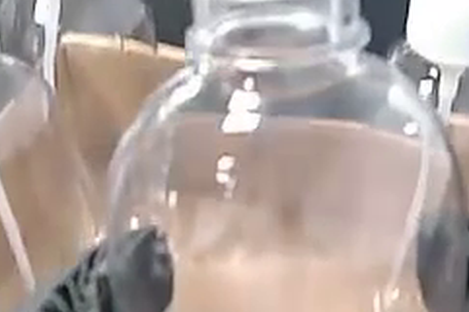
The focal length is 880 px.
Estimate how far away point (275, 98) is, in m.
0.106
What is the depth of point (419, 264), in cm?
11.1
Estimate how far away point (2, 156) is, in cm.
20.0
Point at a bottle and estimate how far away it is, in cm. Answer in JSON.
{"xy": [290, 311], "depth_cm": 10.7}
